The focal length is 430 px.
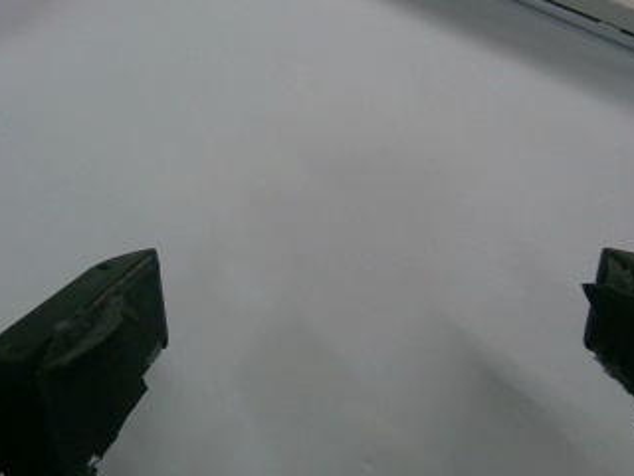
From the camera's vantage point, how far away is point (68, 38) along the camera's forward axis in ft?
0.661

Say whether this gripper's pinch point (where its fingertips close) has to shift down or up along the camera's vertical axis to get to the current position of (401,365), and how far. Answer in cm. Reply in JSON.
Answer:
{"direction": "down", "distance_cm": 2.9}

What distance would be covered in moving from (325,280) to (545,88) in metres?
0.131

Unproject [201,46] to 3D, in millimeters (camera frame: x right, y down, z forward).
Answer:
(-53, -87, 198)

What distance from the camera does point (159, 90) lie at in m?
0.182

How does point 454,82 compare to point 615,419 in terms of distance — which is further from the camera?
point 454,82

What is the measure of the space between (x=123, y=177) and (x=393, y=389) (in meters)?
0.117

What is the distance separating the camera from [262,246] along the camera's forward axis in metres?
0.140

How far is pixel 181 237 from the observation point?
0.470 feet

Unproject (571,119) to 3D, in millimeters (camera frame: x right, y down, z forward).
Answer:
(104, -48, 169)

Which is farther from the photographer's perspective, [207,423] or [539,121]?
[539,121]

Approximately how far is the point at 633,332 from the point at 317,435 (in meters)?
0.075

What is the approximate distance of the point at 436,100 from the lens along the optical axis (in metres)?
0.177

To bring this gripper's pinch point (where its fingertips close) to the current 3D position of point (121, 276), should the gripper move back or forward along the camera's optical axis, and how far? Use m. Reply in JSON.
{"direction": "back", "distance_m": 0.034}

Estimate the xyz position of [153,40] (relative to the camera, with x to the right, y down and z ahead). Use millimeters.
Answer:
(-75, -91, 201)

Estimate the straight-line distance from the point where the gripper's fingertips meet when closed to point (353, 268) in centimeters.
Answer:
2.4

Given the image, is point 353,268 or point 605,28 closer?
point 353,268

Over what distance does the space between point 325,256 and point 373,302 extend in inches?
0.84

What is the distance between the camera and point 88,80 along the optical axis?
0.186m

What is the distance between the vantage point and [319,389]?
0.381 ft

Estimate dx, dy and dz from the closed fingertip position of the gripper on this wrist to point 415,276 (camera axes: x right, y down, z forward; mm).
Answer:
(17, 6, 22)

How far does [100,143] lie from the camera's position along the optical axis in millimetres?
166

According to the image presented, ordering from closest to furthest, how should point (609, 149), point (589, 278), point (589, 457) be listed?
point (589, 457) < point (589, 278) < point (609, 149)

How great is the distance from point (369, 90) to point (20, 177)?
136 mm

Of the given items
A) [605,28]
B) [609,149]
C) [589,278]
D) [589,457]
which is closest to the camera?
[589,457]

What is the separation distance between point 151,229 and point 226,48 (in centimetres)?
9.9

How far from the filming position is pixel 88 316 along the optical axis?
0.067 m
